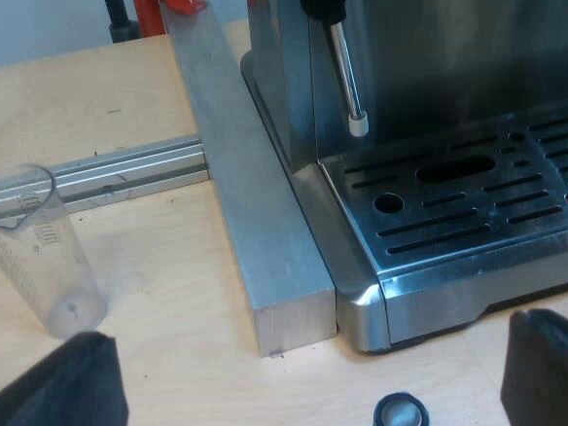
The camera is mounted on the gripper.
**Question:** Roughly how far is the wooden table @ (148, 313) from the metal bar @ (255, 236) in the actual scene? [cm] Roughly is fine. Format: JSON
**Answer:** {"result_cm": 10}

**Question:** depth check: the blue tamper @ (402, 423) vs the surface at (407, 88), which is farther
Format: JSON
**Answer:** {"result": "surface at (407, 88)"}

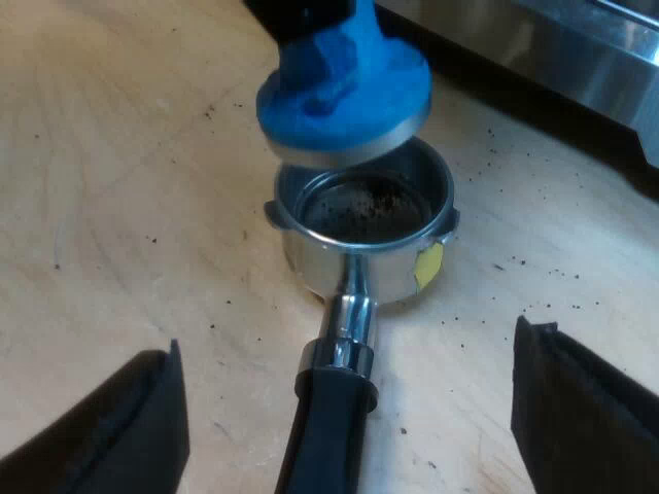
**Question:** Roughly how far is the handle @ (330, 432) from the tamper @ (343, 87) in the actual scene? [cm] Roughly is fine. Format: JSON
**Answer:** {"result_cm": 9}

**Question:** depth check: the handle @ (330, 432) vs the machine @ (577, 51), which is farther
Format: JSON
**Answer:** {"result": "machine"}

